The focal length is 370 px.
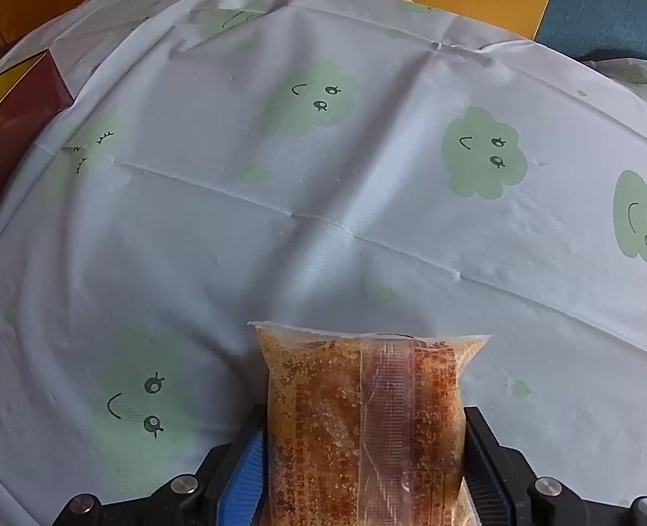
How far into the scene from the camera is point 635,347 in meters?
0.115

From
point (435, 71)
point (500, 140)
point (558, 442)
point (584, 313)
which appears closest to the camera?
point (558, 442)

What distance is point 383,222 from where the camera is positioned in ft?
0.481

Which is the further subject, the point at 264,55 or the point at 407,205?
the point at 264,55

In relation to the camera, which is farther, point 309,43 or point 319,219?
point 309,43

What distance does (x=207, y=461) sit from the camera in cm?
8.5

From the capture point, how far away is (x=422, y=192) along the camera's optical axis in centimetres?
15.4

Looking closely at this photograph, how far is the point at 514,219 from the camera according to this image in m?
0.147

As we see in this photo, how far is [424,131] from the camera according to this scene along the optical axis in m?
0.172

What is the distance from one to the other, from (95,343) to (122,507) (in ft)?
0.261

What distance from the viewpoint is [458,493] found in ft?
0.276

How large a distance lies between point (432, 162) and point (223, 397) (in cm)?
13.2

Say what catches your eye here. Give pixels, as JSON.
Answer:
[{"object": "clear-wrapped sesame brittle packet", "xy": [368, 448]}]

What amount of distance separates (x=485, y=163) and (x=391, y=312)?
9.2 cm

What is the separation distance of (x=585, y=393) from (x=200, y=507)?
0.448ft

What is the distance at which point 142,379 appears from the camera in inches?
4.72

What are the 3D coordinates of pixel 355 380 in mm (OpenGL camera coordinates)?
(9, -33, -100)

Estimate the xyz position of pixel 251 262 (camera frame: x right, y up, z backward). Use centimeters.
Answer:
(-2.8, 0.1, -14.1)
